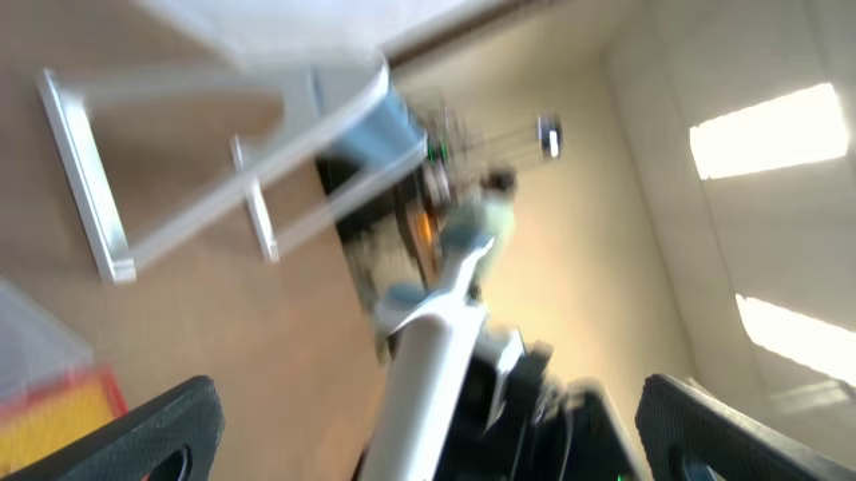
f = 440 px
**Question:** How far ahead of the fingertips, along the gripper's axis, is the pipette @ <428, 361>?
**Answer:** The pipette @ <428, 361> is 0.046 m ahead.

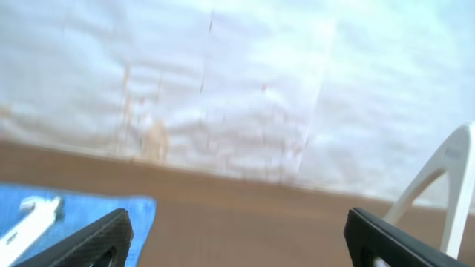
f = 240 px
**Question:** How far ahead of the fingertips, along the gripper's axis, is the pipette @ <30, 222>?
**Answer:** The pipette @ <30, 222> is 0.156 m ahead.

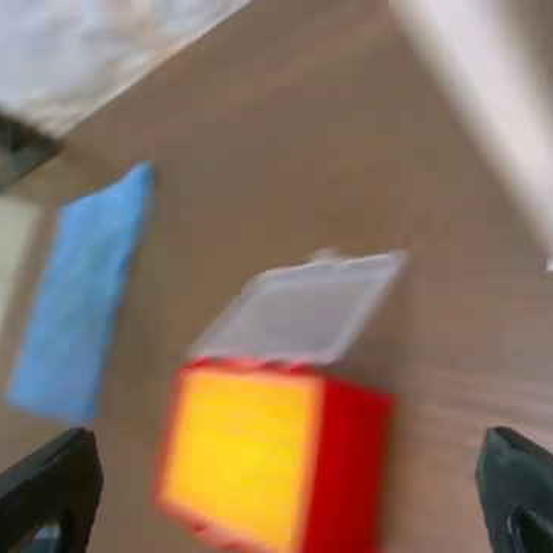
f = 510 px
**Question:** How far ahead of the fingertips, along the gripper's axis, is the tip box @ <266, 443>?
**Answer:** The tip box @ <266, 443> is 0.107 m ahead.

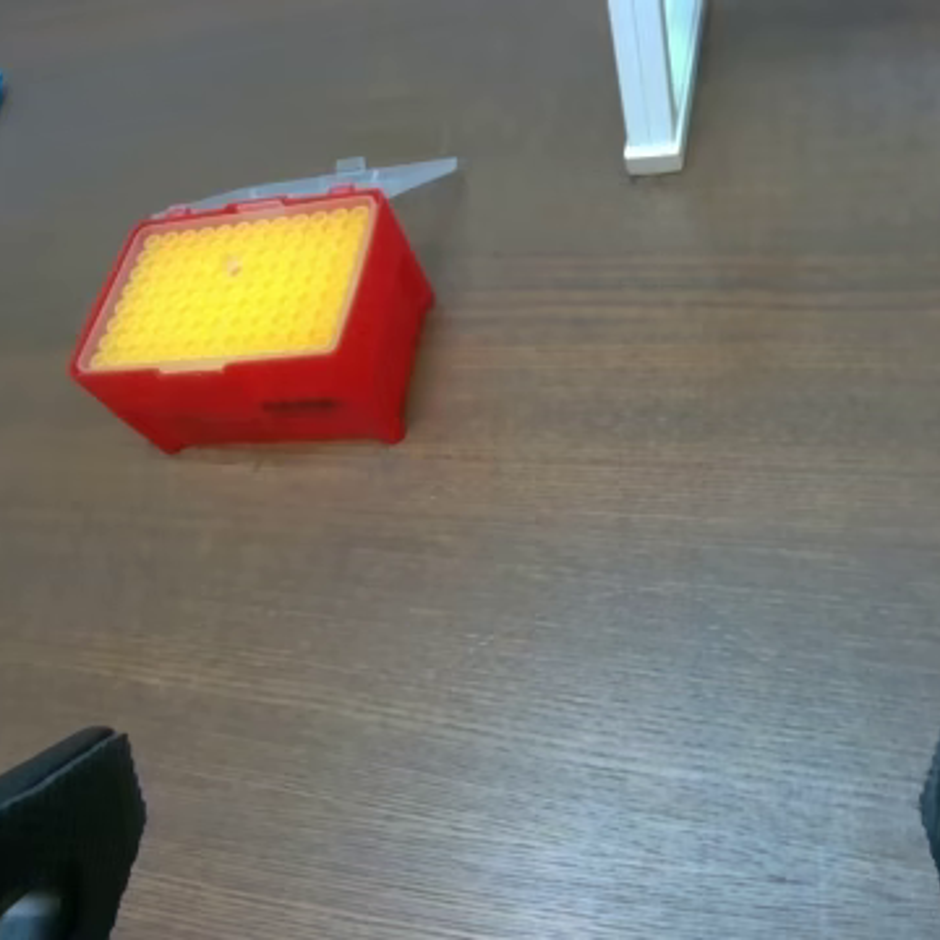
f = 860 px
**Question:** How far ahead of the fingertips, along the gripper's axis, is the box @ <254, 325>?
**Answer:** The box @ <254, 325> is 0.236 m ahead.

